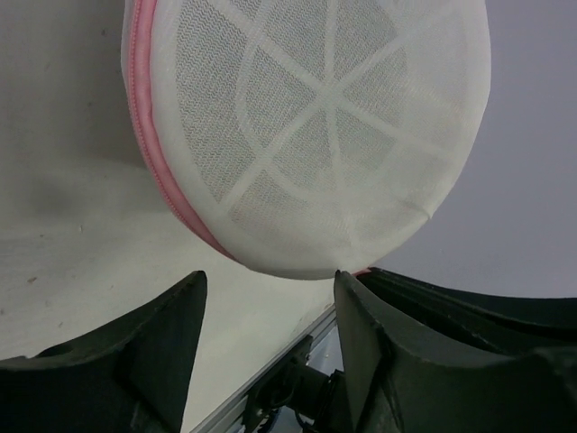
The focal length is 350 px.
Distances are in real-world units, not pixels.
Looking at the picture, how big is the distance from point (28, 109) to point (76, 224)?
2.10 inches

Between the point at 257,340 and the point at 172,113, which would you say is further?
the point at 257,340

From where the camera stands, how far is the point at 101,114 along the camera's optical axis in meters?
0.16

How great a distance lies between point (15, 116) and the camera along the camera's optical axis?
0.420ft

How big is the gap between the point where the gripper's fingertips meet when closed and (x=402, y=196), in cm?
6.4

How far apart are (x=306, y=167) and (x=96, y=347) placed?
0.08 m

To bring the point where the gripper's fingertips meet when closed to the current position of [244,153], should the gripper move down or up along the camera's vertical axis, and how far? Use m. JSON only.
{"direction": "up", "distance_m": 0.046}

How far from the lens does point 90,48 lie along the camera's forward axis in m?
0.14

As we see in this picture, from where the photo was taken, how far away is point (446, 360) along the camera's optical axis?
0.06 meters

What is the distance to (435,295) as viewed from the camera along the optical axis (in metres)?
0.17

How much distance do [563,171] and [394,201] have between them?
647 mm

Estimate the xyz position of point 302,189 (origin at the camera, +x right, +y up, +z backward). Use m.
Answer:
(0.003, 0.011, -0.129)

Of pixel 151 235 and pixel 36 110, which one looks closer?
pixel 36 110

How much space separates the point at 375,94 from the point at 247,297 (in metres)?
0.27

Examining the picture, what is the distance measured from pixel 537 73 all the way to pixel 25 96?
76.4cm

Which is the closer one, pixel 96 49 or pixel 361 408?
pixel 361 408

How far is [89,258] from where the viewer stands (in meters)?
0.17

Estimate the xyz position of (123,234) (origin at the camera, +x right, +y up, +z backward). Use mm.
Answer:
(-92, -8, -189)

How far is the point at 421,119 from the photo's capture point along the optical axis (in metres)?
0.14

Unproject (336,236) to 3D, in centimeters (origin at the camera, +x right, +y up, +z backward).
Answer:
(1.7, -0.7, -14.4)

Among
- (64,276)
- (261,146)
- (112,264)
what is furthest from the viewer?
(112,264)

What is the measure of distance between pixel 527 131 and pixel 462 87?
0.62m

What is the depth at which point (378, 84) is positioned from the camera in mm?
125

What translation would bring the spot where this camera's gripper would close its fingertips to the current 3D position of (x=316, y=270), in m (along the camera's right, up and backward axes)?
(0.018, 0.003, -0.001)

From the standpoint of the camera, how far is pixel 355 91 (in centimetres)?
12.3

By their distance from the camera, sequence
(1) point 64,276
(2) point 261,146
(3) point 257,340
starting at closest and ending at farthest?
(2) point 261,146 < (1) point 64,276 < (3) point 257,340

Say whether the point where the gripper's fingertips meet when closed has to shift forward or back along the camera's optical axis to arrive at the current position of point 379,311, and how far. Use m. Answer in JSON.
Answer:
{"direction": "back", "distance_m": 0.048}
